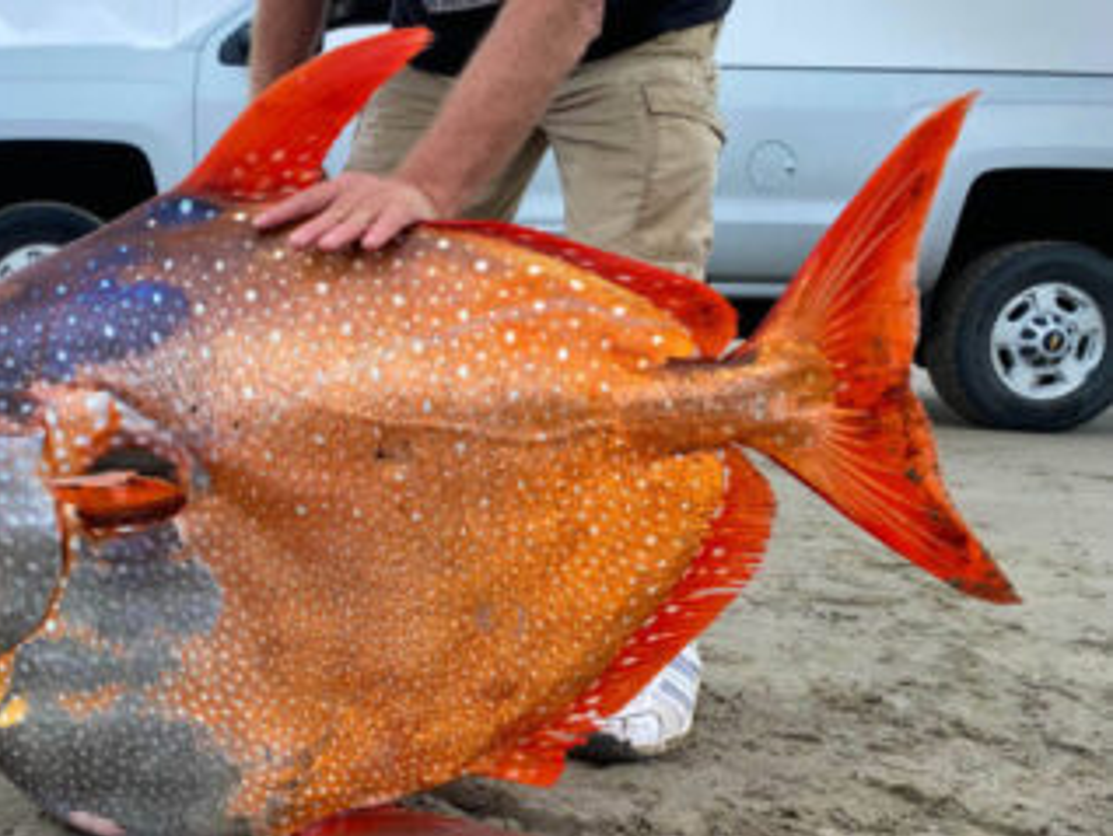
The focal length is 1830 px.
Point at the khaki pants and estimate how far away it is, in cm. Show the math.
Position in the image: (596, 148)
Endpoints: (358, 127), (715, 159)
Apparent span = √((715 − 358)² + (159 − 127)²) = 358 px
Actual span ≈ 36.1 cm
Depth = focal length × actual span / apparent span = 1830 × 36.1 / 358 = 184.5 cm
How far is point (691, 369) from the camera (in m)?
1.35
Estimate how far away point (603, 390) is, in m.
1.35
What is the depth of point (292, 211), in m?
1.36
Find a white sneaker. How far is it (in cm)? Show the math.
Position in the image: (649, 715)
Endpoints: (586, 760), (701, 666)
Apparent span = √((701 − 586)² + (760 − 666)²) = 149 px
Actual span ≈ 14.0 cm
Depth = focal length × actual span / apparent span = 1830 × 14.0 / 149 = 171.9 cm
